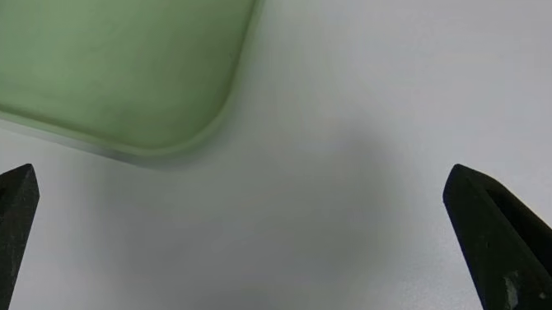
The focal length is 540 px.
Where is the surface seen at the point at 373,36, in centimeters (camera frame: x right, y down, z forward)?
(3.7, -4.6, 22.4)

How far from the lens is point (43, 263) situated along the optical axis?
215 millimetres

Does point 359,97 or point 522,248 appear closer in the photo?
point 522,248

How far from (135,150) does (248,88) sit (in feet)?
0.174

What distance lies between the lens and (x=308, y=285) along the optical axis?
0.679 feet

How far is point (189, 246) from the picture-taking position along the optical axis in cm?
21.3

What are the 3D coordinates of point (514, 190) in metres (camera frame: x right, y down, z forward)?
(0.086, 0.014, 0.210)

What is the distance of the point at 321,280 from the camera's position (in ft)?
0.680

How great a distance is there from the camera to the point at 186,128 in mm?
220

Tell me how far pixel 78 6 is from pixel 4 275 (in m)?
0.169

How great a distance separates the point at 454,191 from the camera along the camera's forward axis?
0.121 meters

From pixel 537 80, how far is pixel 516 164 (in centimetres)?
3.2

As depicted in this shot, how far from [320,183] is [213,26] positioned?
3.11 inches

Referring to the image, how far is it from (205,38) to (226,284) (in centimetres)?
10.2

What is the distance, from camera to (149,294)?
21.0 centimetres

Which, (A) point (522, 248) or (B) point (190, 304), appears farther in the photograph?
(B) point (190, 304)

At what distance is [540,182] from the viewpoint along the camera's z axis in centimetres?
21.0

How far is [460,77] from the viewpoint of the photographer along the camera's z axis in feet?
0.718

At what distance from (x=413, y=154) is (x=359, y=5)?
6.4cm

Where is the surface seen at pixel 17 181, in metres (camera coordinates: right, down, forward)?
(-0.053, 0.005, 0.103)

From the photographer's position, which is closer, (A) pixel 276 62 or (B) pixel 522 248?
(B) pixel 522 248
